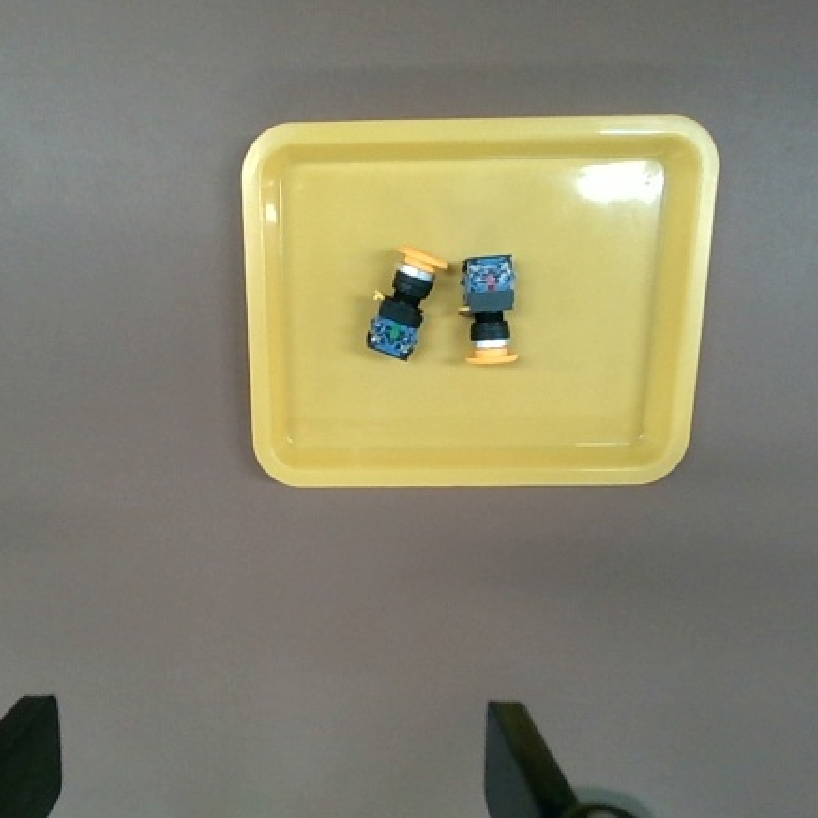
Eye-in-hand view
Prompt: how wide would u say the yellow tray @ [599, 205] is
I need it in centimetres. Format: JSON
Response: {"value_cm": 33.2}

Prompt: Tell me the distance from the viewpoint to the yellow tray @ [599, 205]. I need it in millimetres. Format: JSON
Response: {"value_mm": 534}

